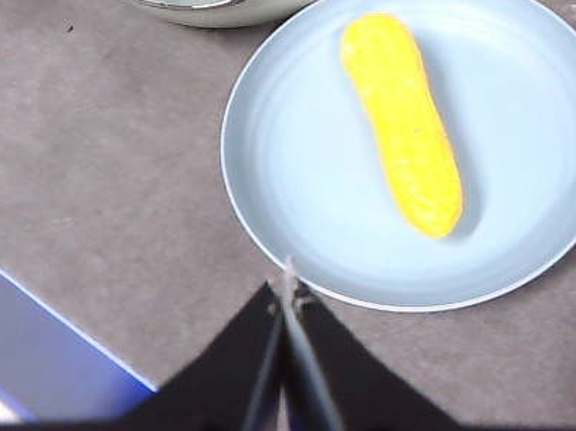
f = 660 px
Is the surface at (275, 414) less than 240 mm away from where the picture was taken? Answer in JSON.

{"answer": true}

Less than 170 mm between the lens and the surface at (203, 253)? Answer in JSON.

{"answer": false}

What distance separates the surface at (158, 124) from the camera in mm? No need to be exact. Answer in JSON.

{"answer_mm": 401}

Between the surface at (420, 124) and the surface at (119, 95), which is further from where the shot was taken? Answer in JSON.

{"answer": "surface at (119, 95)"}

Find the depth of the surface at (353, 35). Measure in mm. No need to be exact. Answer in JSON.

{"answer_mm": 352}

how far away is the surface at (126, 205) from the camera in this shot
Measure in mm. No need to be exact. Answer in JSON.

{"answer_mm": 382}

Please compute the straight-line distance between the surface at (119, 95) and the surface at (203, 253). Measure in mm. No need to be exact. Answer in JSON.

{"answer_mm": 129}

